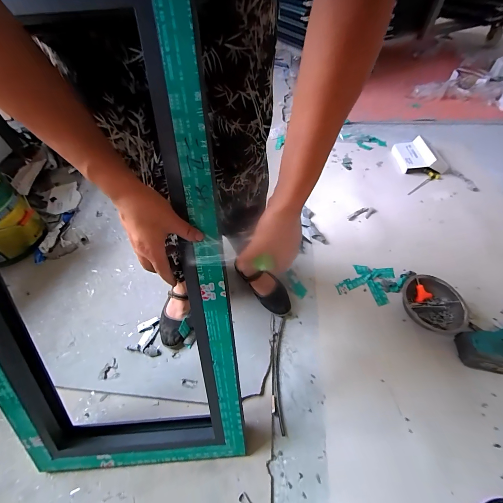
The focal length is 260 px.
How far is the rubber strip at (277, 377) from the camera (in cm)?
71.3
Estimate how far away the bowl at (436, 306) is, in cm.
77.2
